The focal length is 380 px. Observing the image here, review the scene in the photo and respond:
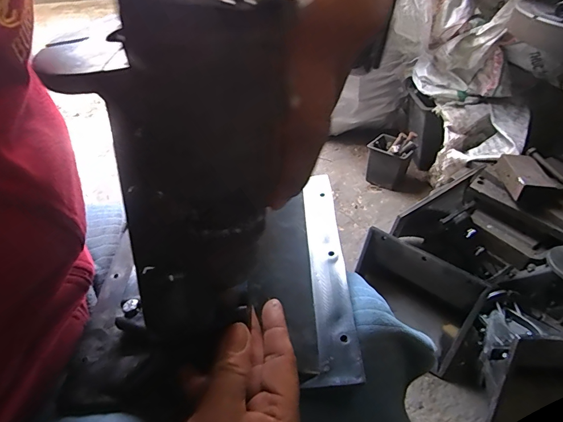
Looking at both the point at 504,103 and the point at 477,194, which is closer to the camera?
the point at 477,194

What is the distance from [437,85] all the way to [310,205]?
3.428ft

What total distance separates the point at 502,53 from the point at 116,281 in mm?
1210

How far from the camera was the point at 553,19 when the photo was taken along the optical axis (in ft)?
2.480

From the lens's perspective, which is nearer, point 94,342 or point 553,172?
point 94,342

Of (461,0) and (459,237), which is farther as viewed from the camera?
(461,0)

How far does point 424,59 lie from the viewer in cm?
126.3

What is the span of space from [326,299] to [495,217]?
945 mm

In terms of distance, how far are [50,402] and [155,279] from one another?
0.524 ft

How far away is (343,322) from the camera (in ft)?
0.995

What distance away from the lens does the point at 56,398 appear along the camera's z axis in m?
0.291

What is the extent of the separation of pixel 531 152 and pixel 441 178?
0.252 m

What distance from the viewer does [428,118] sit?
1.264m

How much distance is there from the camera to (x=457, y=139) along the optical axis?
118.6 cm

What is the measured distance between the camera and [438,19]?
113.0cm

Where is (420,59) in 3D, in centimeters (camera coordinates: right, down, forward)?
(46.1, -50.1, 127.4)

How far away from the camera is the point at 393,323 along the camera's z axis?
0.329 m

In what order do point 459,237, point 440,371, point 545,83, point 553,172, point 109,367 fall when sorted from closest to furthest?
point 109,367 → point 440,371 → point 459,237 → point 553,172 → point 545,83

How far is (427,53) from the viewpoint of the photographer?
1228 mm

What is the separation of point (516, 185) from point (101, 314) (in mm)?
1055

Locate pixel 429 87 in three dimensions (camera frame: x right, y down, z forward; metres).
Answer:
(0.483, -0.402, 1.258)

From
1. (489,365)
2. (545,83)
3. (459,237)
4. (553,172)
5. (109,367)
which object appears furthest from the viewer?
(545,83)

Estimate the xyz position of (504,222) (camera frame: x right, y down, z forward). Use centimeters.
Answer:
(61.3, 3.2, 106.4)
